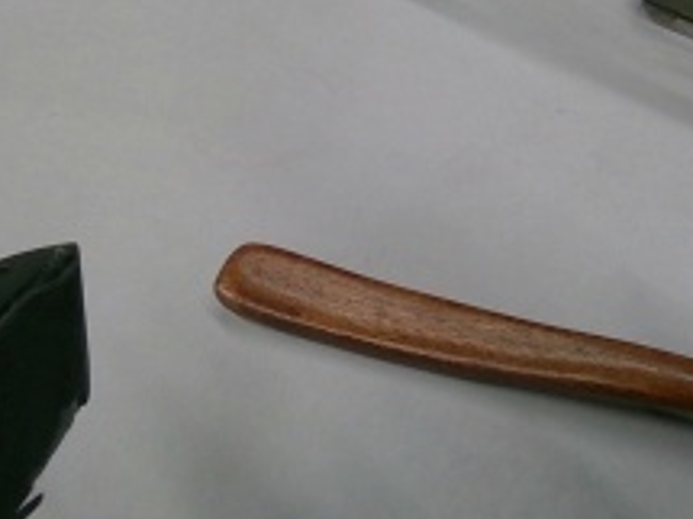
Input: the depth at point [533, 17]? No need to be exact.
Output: 20 centimeters
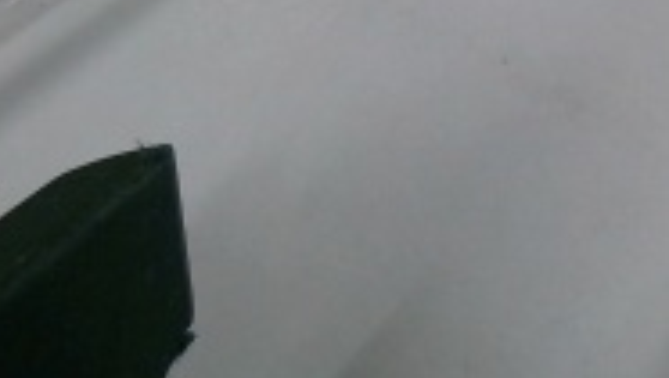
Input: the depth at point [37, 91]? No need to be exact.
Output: 16 centimeters
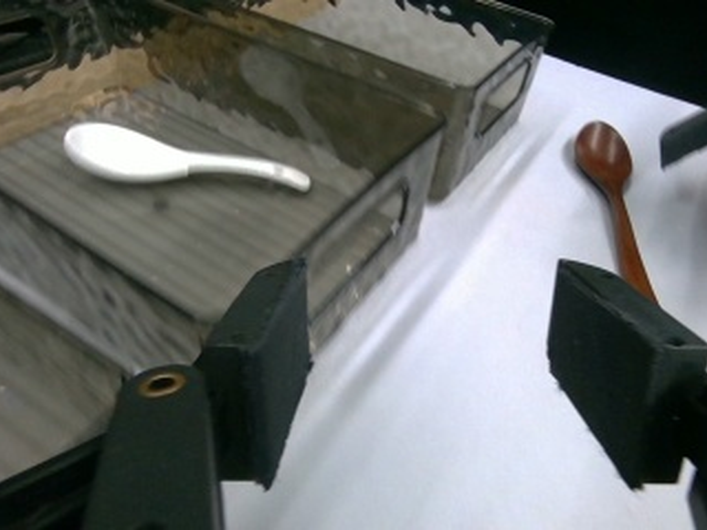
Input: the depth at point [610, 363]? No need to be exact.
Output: 7 centimeters
